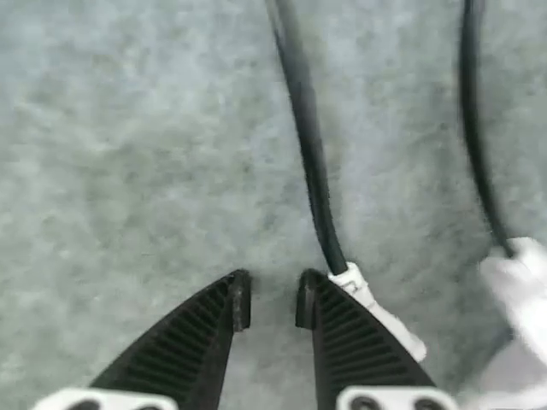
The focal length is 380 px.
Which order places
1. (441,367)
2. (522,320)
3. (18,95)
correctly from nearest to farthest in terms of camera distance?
(18,95) < (522,320) < (441,367)

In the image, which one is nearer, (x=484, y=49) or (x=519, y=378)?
(x=484, y=49)

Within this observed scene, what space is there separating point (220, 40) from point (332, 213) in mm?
57

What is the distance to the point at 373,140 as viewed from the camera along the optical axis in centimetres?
10.9

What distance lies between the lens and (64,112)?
93 millimetres

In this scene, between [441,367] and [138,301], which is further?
[441,367]

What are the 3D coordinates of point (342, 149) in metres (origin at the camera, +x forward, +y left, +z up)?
(0.108, -0.017, 0.016)

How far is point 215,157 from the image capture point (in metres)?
0.104

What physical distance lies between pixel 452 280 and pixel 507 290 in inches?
0.75

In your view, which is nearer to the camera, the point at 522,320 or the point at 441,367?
the point at 522,320

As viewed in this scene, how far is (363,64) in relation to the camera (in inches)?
3.92

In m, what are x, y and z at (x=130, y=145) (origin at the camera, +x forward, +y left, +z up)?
(0.099, 0.039, 0.015)

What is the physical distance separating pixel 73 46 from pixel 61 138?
0.074 feet

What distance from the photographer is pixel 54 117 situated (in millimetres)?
94

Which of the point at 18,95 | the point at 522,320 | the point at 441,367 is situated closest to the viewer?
the point at 18,95

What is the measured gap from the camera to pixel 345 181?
113 millimetres

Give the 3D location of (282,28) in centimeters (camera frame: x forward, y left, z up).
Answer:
(9.3, 0.0, 4.3)

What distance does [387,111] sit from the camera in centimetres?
10.6

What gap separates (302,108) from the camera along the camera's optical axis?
102 millimetres

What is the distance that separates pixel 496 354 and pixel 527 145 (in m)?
0.083

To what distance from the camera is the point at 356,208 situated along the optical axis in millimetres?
117

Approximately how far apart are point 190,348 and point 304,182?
0.174 feet

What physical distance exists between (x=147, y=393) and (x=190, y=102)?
0.217 feet
